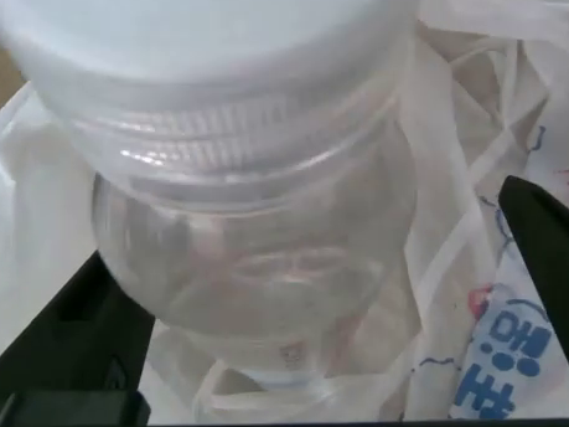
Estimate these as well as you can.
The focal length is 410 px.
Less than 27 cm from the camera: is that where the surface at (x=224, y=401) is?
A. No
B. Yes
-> B
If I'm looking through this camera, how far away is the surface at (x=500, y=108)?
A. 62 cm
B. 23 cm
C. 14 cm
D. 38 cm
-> B
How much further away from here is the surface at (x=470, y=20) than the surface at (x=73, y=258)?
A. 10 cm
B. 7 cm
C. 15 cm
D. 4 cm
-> B
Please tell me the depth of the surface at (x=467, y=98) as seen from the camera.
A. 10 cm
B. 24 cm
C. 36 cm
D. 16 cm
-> B
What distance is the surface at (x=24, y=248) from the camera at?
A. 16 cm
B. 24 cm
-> A
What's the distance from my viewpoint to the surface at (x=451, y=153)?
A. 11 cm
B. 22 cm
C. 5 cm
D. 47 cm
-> B
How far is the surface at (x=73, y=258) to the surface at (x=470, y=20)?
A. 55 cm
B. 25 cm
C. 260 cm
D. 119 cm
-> B
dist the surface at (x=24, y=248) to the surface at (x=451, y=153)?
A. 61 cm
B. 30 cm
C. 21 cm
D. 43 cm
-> C
